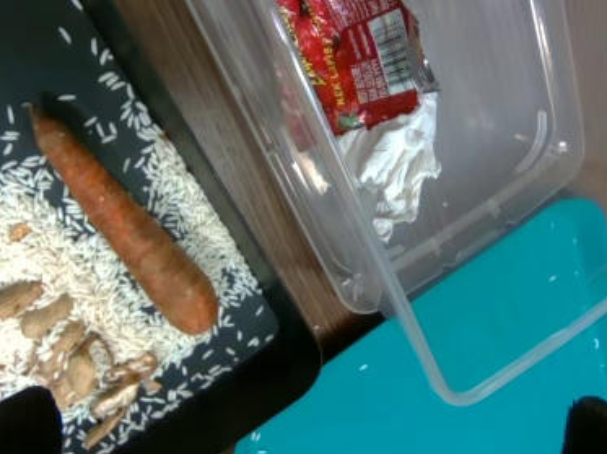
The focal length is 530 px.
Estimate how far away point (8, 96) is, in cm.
21.6
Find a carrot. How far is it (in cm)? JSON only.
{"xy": [170, 277], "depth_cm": 24.5}
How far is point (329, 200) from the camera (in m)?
0.285
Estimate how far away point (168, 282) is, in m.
0.245
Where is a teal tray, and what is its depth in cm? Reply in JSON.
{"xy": [371, 453], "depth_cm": 37.5}
